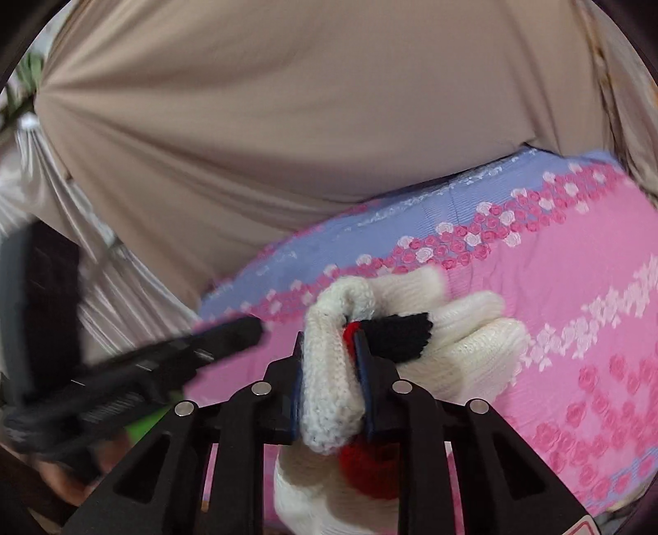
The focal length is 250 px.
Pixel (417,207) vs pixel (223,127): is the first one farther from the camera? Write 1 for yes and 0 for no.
1
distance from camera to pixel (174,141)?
47.4 cm.
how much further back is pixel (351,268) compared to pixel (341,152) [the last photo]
7.8 cm.
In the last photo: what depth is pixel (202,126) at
45.1 cm.
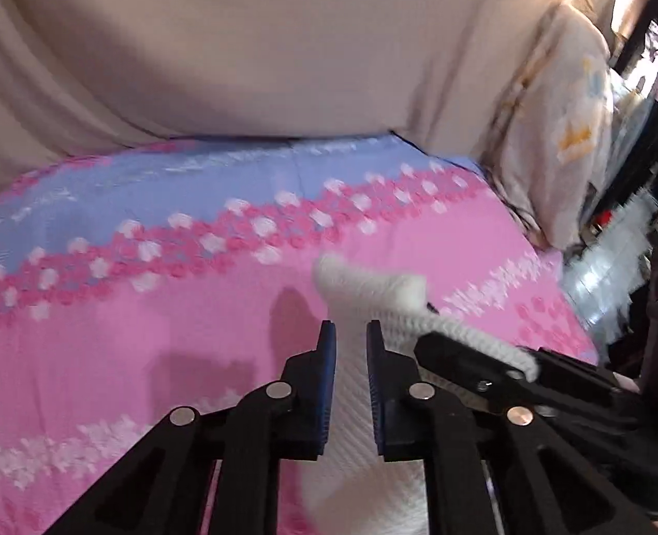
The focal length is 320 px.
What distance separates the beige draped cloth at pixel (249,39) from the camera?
36.6 cm.
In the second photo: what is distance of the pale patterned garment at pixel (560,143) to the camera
53.6 cm.
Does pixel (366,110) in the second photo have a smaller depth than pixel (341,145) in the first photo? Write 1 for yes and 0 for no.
0
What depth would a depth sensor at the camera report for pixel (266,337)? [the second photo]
40.2 cm.
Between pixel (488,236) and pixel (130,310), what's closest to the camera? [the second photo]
Pixel (130,310).
